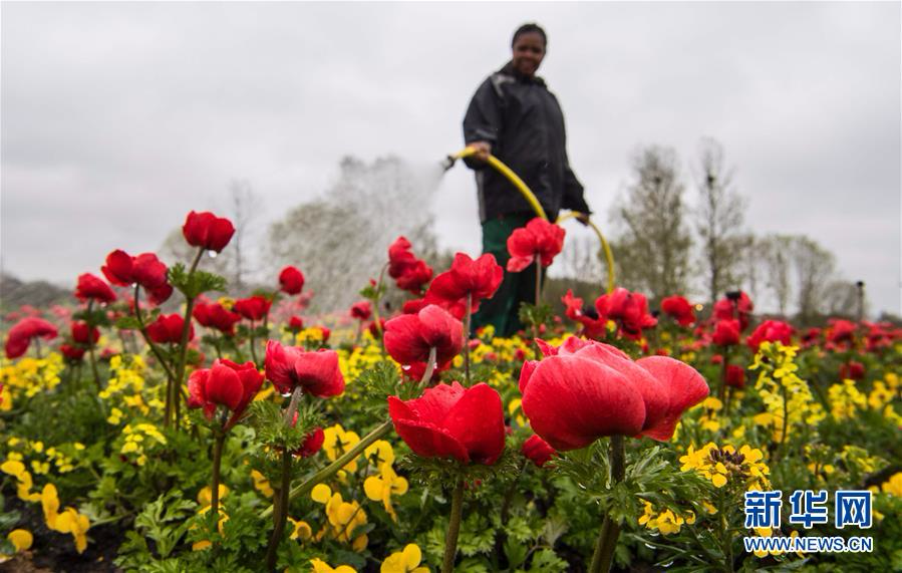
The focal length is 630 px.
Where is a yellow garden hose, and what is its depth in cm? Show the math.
Location: (538, 205)
Edge pixels: (464, 149), (612, 259)
Apparent size = √((612 - 464)² + (259 - 149)²) = 184 px
True size ≈ 82.0 cm
Distance from the camera = focal length · true size / apparent size = 630 · 82.0 / 184 = 280.8 cm
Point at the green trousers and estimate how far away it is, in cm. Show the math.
Location: (511, 282)
Edge pixels: (505, 335), (507, 215)
Apparent size = √((507 - 505)² + (335 - 215)²) = 120 px
True size ≈ 63.6 cm
Distance from the camera = focal length · true size / apparent size = 630 · 63.6 / 120 = 333.9 cm
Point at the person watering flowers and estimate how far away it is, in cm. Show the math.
Location: (530, 156)
Edge pixels: (509, 333), (524, 26)
Apparent size = √((524 - 509)² + (333 - 26)²) = 307 px
True size ≈ 162.2 cm
Distance from the camera = focal length · true size / apparent size = 630 · 162.2 / 307 = 332.9 cm
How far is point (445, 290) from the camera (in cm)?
122.9
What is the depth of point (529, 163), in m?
3.278
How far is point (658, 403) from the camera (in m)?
0.823
